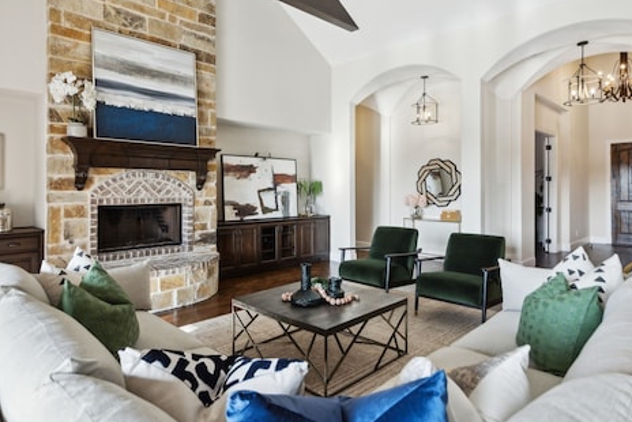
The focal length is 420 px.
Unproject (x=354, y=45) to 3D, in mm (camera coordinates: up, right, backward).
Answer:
(2501, 582, -6300)

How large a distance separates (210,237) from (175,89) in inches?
70.9

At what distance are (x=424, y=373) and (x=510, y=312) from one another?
6.47 ft

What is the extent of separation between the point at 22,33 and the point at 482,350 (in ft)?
15.0

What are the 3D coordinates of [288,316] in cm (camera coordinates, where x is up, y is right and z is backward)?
(-65, -18, -267)

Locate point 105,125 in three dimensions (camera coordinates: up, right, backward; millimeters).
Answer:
(863, -2129, -4191)

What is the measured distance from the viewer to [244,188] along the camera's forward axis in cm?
625

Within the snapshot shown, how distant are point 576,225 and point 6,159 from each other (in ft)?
31.1

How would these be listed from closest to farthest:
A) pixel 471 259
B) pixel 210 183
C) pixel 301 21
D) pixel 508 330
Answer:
pixel 508 330, pixel 471 259, pixel 210 183, pixel 301 21

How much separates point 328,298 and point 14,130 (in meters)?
3.68

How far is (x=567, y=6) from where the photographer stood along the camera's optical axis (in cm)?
450

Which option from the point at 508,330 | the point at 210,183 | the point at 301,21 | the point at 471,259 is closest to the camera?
the point at 508,330

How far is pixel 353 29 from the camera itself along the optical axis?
18.9ft

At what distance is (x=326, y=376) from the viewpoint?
8.33 ft

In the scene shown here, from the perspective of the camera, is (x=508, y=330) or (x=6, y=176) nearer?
(x=508, y=330)

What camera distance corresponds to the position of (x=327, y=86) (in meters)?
6.86

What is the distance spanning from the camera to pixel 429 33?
5.60m

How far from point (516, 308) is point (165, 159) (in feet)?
12.0

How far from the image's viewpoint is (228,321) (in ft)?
13.0

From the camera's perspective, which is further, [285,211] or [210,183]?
[285,211]

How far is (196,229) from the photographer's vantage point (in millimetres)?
5041

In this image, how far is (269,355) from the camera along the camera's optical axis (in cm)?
315

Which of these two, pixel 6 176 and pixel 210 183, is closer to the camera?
pixel 6 176
